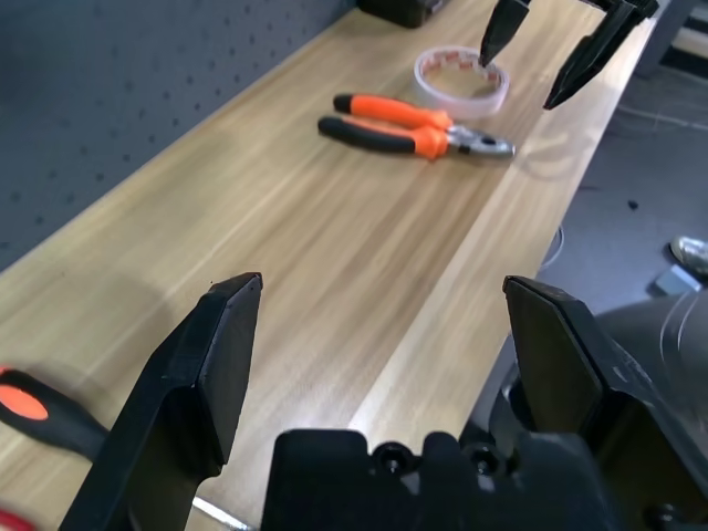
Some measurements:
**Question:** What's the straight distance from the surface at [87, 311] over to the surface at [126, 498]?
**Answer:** Around 23.9 centimetres.

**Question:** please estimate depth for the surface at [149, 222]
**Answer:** Roughly 30.3 centimetres from the viewpoint.

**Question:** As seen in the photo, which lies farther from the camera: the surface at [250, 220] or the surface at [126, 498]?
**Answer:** The surface at [250, 220] is further.

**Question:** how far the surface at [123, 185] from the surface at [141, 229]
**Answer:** It's about 4.8 centimetres.

